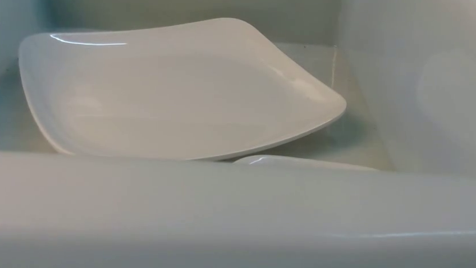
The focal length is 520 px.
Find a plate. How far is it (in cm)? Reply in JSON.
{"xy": [189, 91], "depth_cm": 46.7}
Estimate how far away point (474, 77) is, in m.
0.297
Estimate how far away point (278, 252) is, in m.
0.122
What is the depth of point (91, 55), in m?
0.507
